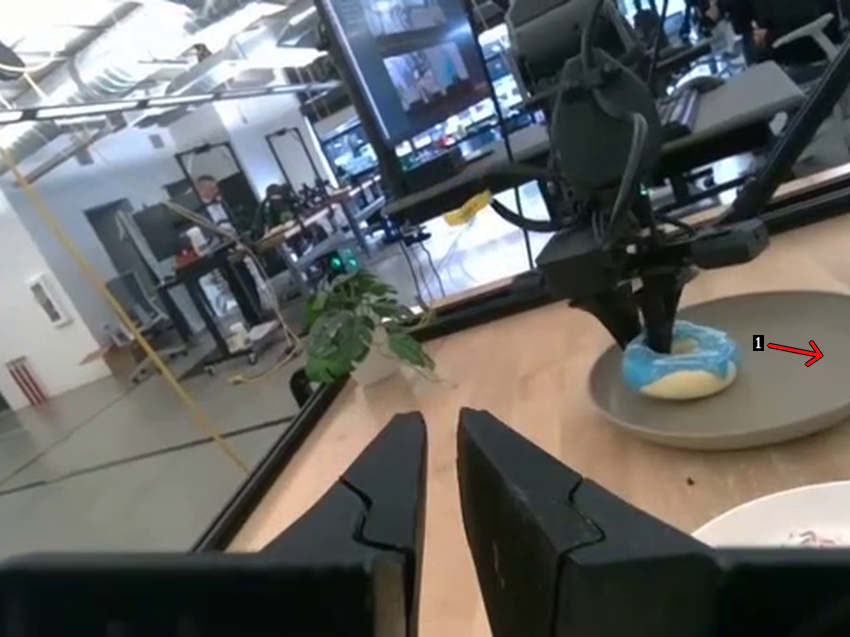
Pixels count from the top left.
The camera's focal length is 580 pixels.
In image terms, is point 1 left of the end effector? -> No.
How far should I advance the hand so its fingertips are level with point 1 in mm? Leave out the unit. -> 261
